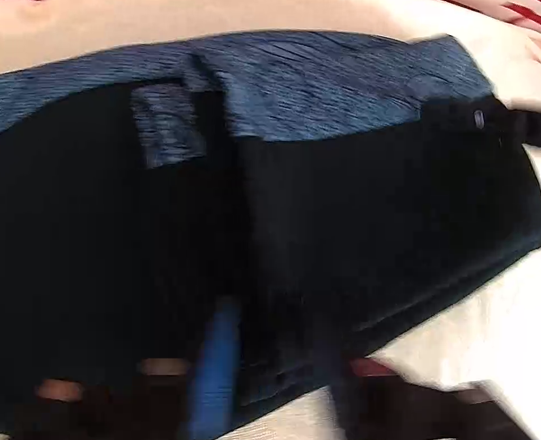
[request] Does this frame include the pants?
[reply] yep
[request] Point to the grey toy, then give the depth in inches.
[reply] not found
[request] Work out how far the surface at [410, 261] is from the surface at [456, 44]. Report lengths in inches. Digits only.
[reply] 5.3
